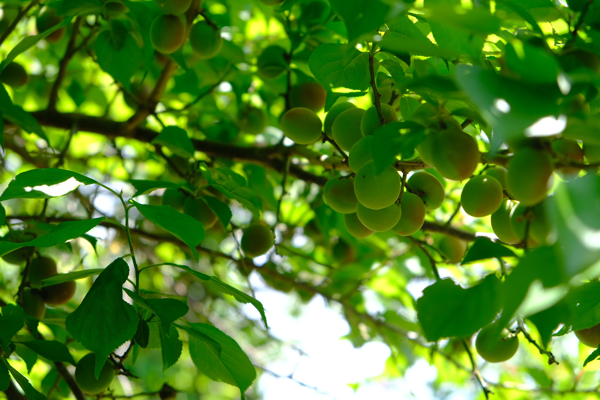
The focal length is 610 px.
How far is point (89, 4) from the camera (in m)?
0.579
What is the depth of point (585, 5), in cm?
39.4
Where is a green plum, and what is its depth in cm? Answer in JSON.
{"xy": [377, 186], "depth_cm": 41.1}
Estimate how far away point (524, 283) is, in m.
0.303
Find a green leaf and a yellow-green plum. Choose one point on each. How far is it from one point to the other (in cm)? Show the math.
Green leaf: pixel (104, 314), depth: about 44.1 cm
Yellow-green plum: pixel (529, 175), depth: about 33.3 cm
Offset in the image plane: about 28.4 cm
Depth offset = 44.1 - 33.3 = 10.8 cm
Distance = sqrt(offset in the image plane^2 + depth offset^2) = sqrt(28.4^2 + 10.8^2) = 30.4 cm
